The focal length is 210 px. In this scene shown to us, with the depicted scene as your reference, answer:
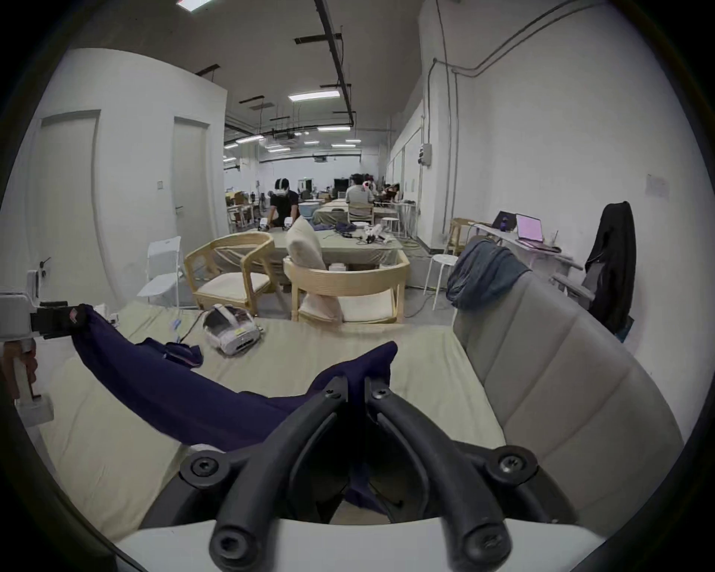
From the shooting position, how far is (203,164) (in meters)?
2.363

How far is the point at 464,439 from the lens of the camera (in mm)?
392

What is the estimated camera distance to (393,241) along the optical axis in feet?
6.901

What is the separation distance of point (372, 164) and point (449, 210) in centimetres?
405.9

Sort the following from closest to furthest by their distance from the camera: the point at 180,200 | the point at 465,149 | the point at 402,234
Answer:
the point at 180,200
the point at 465,149
the point at 402,234

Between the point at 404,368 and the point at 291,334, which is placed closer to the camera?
the point at 404,368

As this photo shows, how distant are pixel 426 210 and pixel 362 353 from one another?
3.347 metres

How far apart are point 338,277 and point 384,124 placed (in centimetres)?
696.9

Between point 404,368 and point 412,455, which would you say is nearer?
point 412,455

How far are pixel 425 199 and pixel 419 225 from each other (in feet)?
1.893

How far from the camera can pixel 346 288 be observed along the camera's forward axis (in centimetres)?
75.9

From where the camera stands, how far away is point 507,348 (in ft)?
1.390

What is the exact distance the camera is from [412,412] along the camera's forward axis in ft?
0.232

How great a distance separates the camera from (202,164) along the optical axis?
2.326m

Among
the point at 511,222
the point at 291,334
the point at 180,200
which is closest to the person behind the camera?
the point at 291,334

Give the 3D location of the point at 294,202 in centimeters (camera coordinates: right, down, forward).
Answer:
(-94.5, -124.9, 290.6)

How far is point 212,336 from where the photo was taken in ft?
2.146

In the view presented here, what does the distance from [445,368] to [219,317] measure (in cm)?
85.0

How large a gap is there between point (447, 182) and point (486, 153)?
77.5 centimetres

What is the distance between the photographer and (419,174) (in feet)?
12.034

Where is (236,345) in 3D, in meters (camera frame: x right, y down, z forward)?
(-0.431, 0.210, 0.657)

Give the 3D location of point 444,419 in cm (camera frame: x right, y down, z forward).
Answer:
(23.0, 35.0, 45.8)

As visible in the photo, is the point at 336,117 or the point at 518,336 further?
the point at 336,117
